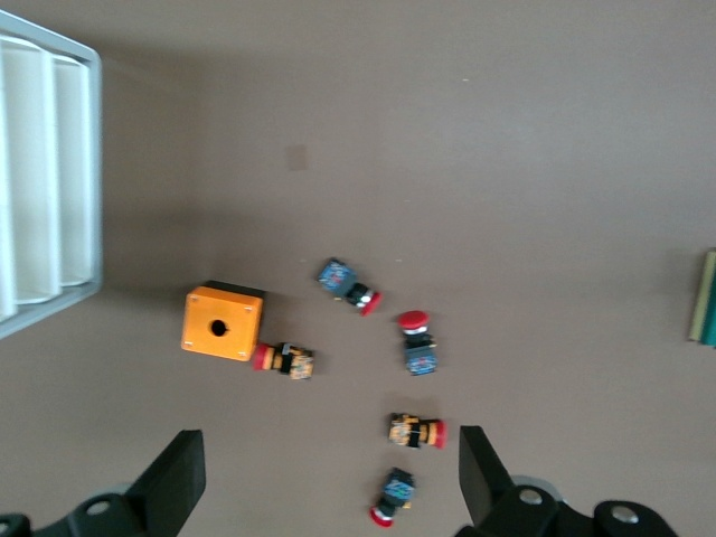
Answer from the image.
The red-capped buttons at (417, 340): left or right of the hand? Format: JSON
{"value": "right"}
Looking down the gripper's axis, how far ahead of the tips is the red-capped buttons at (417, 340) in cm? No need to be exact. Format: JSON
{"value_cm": 39}
